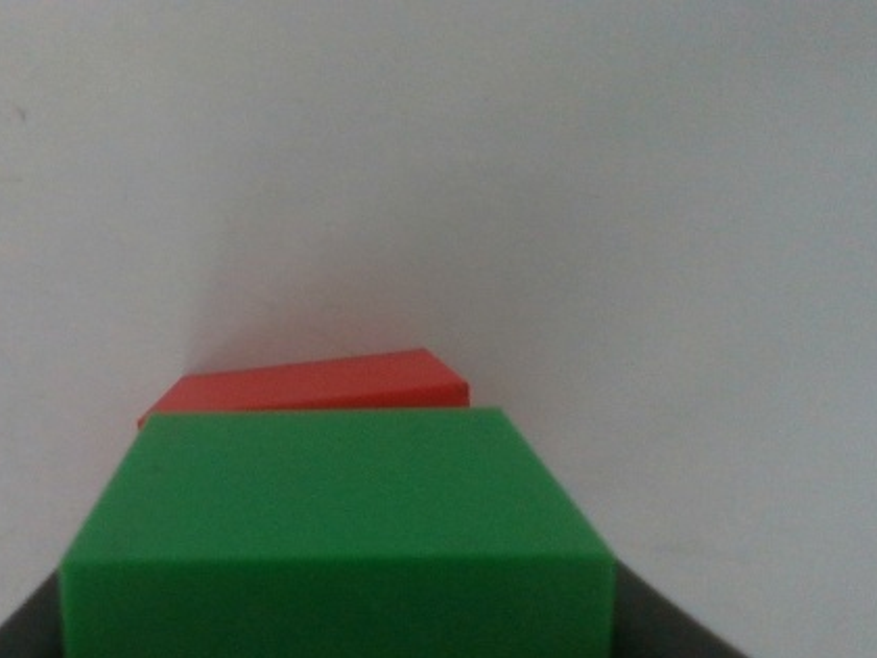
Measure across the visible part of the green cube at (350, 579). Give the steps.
True size ≈ 5.3 cm
Opposite edges: (61, 579), (612, 579)
Size in pixels = 612 − 61 = 551 px
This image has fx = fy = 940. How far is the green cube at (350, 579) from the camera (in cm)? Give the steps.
Distance = focal length × true size / size in pixels = 940 × 5.3 / 551 = 9.0 cm
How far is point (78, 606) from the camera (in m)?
0.088
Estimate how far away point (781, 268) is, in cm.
19.2
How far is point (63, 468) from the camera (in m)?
0.187
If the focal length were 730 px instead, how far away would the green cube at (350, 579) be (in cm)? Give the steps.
Distance = focal length × true size / size in pixels = 730 × 5.3 / 551 = 7.0 cm
